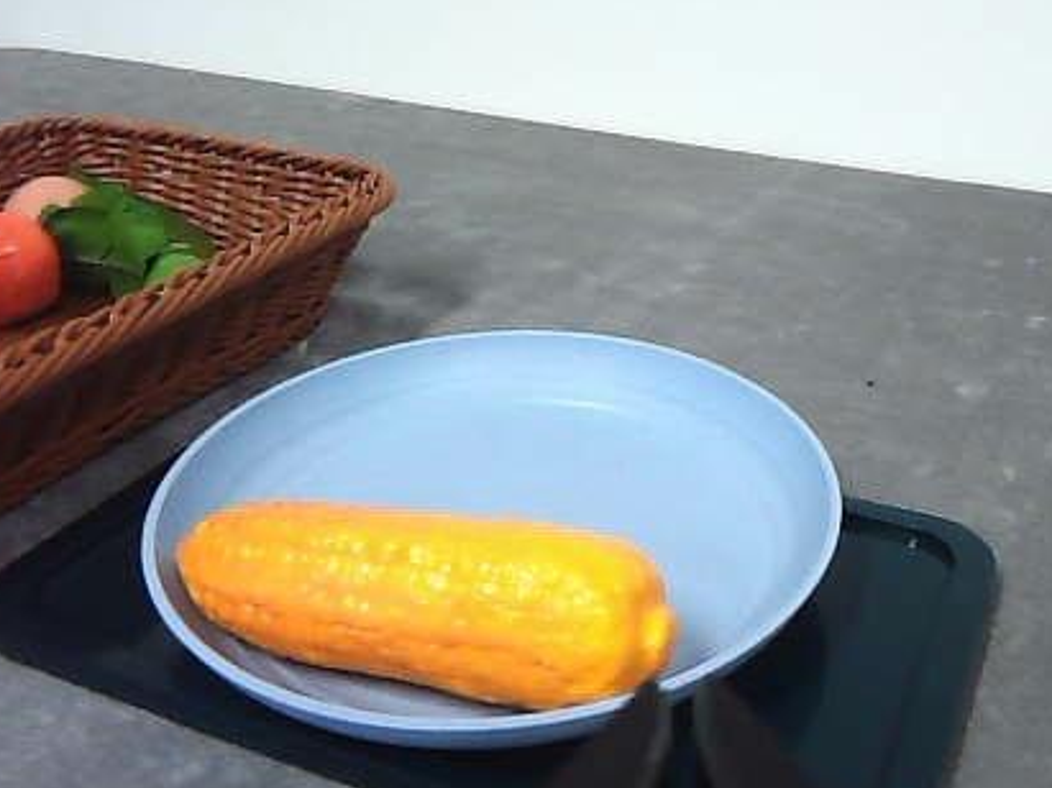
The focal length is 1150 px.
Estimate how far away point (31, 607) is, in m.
0.328
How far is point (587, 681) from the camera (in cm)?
26.9
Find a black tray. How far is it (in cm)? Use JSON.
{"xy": [863, 681], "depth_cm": 31.5}
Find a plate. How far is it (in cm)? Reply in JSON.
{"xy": [641, 441], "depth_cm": 40.5}
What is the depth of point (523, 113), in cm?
79.7
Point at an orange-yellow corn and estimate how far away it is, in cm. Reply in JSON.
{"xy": [487, 607], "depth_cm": 27.4}
